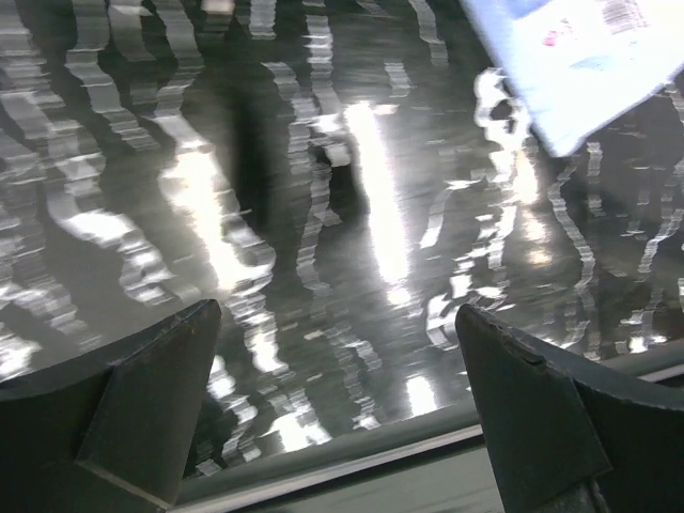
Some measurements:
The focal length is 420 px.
proximity winner the surface at (285, 475) vs the surface at (490, 383)	surface at (490, 383)
the surface at (248, 363) distance from viewpoint (millimetres)	248
the surface at (233, 440) distance from lens (millimetres)	266
